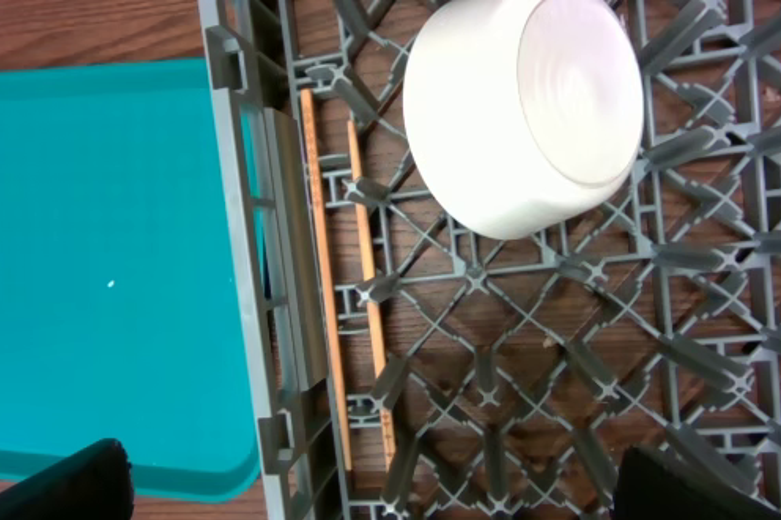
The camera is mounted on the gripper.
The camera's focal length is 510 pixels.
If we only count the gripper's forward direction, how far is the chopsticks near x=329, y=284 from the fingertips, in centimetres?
22.0 cm
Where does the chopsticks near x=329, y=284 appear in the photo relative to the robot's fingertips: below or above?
above
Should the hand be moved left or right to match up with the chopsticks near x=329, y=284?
left
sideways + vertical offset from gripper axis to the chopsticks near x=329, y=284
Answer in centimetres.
2.8 cm left / 6.4 cm down
